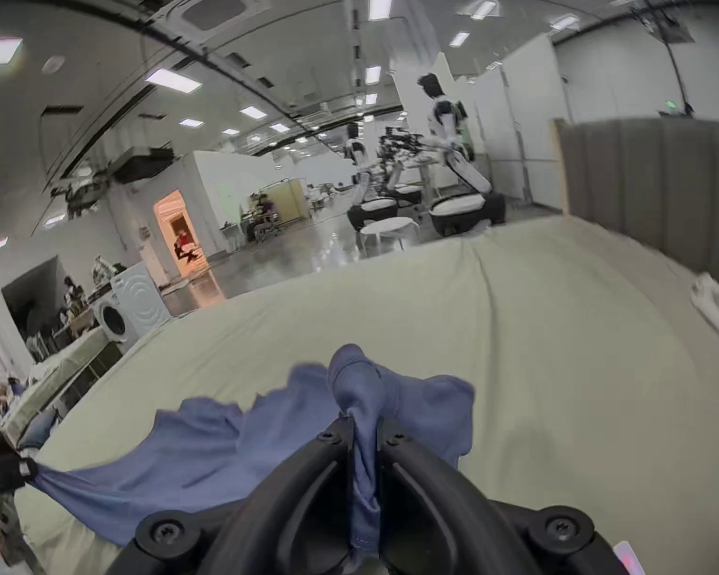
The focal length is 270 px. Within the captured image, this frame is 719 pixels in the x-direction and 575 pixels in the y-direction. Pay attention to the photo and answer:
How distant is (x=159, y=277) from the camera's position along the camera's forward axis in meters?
6.512

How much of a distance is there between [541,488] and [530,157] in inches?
130.97

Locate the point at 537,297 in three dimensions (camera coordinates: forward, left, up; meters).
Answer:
(0.432, -0.331, -0.013)

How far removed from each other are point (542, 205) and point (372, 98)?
659.0cm

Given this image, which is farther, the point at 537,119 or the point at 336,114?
the point at 336,114

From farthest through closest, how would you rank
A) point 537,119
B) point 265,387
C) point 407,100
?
point 407,100, point 537,119, point 265,387

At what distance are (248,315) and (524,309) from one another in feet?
2.419

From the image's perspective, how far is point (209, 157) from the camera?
21.065 ft

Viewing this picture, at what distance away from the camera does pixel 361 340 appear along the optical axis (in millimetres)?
487

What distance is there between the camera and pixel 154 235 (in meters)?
6.402

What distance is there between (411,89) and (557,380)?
20.971 feet

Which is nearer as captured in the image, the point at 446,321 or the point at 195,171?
the point at 446,321

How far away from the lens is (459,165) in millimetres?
2196

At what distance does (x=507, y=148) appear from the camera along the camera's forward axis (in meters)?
2.849

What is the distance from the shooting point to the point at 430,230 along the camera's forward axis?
291.1 centimetres

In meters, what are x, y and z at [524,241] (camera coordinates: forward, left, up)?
(0.695, -0.485, 0.142)

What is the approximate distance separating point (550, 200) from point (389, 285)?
276.0cm

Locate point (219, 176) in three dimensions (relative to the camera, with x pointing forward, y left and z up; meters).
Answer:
(6.803, 4.040, 3.302)

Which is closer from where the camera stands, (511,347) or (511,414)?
(511,414)

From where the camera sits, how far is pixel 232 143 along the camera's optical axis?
22.739 ft

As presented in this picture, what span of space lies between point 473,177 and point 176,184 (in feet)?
24.375

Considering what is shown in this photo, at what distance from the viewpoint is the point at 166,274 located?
6.766 meters

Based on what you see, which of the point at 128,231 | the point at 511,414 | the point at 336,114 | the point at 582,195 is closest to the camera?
the point at 511,414
